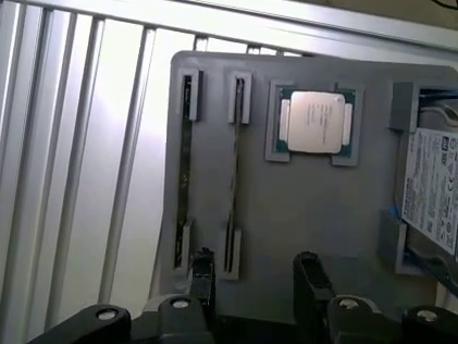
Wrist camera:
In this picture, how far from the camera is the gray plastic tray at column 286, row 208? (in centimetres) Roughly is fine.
31 cm.
